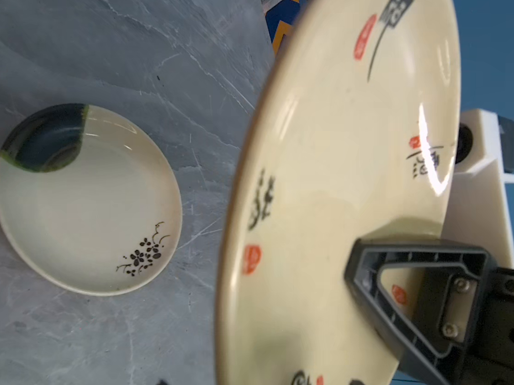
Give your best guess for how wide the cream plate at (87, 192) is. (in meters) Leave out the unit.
0.146
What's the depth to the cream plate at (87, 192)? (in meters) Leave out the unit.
0.266
